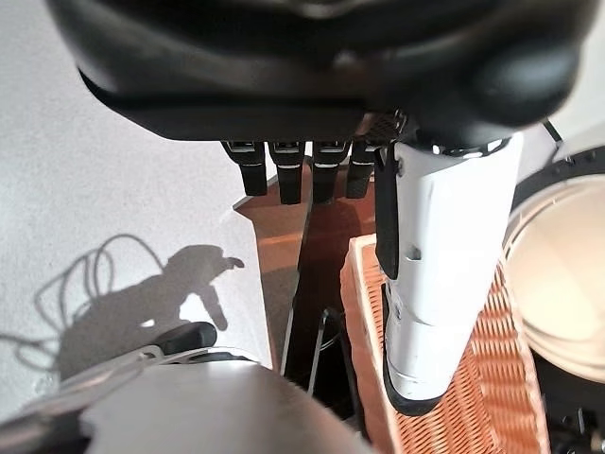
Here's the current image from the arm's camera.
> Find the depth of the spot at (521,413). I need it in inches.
I'd estimate 14.5 in.
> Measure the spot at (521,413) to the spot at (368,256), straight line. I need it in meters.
It's about 0.296 m.
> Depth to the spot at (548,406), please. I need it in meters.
About 0.385 m from the camera.
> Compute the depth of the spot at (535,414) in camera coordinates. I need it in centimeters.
I'd estimate 35.6 cm.
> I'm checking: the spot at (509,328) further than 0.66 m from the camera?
Nope.
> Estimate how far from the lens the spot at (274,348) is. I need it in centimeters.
Close to 66.1 cm.
